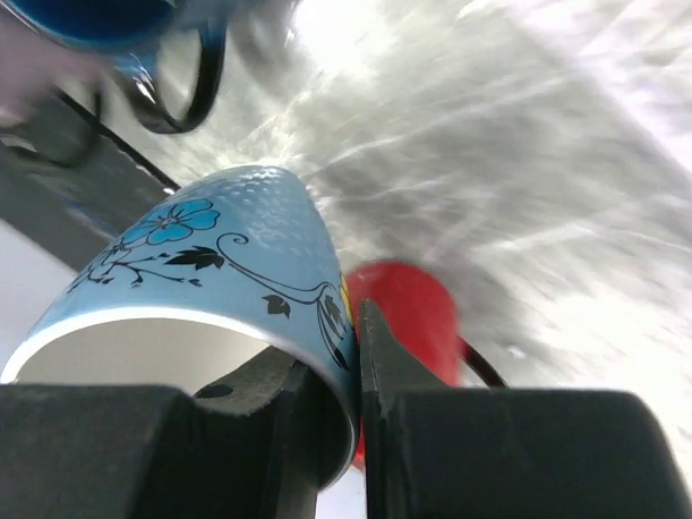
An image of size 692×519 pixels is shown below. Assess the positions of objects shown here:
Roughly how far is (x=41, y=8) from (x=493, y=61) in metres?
0.174

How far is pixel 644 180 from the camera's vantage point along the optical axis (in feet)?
0.691

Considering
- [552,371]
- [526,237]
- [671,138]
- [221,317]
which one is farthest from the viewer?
[552,371]

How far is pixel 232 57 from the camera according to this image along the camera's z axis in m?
0.222

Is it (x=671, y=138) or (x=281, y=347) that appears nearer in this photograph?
(x=281, y=347)

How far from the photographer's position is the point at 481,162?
22.4 cm

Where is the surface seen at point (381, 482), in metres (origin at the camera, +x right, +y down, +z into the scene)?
(0.005, 0.030, 0.060)

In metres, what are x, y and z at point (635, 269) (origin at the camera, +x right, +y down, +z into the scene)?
(0.159, 0.005, 0.238)

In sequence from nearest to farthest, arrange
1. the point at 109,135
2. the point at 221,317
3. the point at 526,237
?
the point at 221,317 < the point at 526,237 < the point at 109,135

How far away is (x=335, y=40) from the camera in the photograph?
207 mm

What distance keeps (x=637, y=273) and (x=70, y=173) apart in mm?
341

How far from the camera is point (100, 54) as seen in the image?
0.150m

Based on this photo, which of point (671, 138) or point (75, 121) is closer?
point (671, 138)

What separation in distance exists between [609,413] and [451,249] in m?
0.228

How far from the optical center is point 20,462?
0.105 feet

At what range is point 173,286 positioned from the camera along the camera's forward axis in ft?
0.313

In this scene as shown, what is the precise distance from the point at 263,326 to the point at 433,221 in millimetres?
172

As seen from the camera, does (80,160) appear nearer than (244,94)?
No

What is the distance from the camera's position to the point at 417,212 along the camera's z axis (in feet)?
0.813

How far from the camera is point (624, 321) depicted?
25.8cm

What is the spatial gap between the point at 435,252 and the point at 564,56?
0.118 m

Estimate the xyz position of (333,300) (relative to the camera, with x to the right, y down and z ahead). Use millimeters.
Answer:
(-3, 11, 119)

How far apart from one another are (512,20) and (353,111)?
0.082 metres
